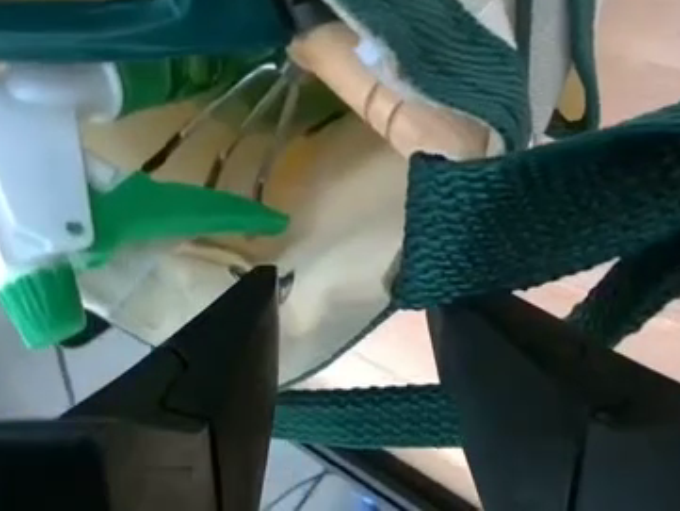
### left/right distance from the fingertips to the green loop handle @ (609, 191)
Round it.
Right: 3 centimeters

